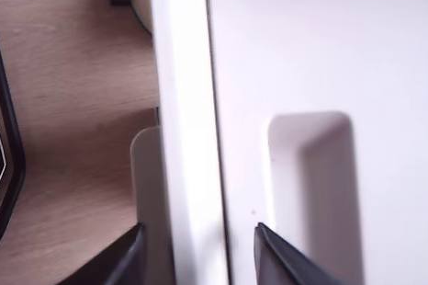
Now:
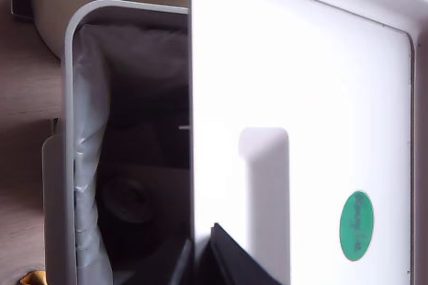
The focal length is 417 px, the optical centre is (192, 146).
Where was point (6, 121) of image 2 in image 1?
[110, 113]
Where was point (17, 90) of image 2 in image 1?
[119, 79]
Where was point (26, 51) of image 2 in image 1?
[124, 36]
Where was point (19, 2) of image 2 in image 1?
out of view
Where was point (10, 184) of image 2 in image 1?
[117, 178]
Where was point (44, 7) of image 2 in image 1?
out of view
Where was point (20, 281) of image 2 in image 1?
hidden
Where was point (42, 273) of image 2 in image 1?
hidden
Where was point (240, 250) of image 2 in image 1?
on the gripper
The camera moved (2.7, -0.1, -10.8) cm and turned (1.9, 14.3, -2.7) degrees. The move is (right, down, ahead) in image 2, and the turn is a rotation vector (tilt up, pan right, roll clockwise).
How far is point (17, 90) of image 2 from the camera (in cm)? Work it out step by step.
In image 1: (119, 79)
Lens distortion: small
Corrected for the turn = (119, 79) rotated by (-1.9, -14.3, 2.7) degrees = (8, 82)
Parallax in x = 8 - 17 = -9 px, too small to triangulate
Depth by eye ≈ 85.0 cm
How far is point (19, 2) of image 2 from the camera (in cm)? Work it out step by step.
In image 1: out of view, so can't triangulate
Depth by eye ≈ 82.8 cm
